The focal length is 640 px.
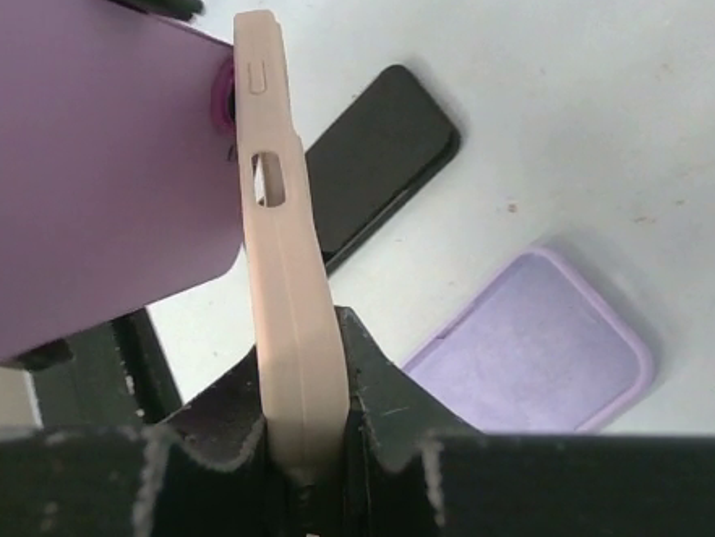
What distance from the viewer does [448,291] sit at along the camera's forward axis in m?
0.316

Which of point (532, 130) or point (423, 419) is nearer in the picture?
point (423, 419)

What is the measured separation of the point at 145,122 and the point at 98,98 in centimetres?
1.4

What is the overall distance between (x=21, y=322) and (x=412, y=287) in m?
0.226

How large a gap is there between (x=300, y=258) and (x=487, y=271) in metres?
0.220

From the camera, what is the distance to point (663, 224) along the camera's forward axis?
0.261 meters

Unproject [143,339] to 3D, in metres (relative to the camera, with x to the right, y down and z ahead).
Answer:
(-0.161, 0.054, 0.471)

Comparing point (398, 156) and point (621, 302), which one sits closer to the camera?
point (621, 302)

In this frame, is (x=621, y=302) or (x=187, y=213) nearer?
(x=187, y=213)

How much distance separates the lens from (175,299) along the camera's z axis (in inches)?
17.60

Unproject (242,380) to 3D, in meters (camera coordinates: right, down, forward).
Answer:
(-0.018, 0.017, 0.098)

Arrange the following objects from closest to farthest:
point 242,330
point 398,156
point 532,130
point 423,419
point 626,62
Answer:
point 423,419 → point 626,62 → point 532,130 → point 398,156 → point 242,330

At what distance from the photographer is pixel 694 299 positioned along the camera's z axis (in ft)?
0.819

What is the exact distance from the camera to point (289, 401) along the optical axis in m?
0.086

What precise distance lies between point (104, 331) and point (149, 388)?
0.072 metres

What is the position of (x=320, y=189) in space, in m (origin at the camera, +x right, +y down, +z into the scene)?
(-0.022, -0.046, 0.368)

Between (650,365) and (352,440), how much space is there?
21.4 centimetres

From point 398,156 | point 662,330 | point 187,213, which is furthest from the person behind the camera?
point 398,156

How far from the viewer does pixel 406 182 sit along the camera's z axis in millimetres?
334

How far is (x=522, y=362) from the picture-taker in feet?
0.936

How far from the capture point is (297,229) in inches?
3.88

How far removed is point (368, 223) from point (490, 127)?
80 millimetres

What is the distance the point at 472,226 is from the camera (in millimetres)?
313
